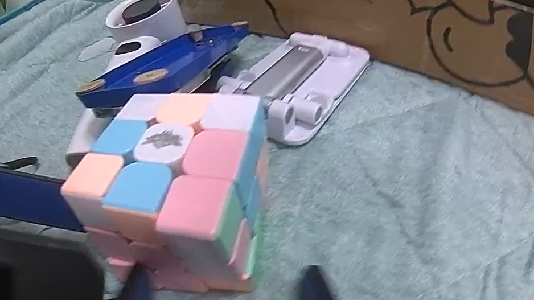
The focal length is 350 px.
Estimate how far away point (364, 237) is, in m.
0.13
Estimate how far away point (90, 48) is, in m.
0.32
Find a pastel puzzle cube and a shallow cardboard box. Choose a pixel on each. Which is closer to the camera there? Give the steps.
Pastel puzzle cube: at (172, 201), depth: about 10.5 cm
Shallow cardboard box: at (483, 29), depth: about 15.3 cm
Comparison: 10.5 < 15.3
Answer: pastel puzzle cube
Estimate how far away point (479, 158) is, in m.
0.15
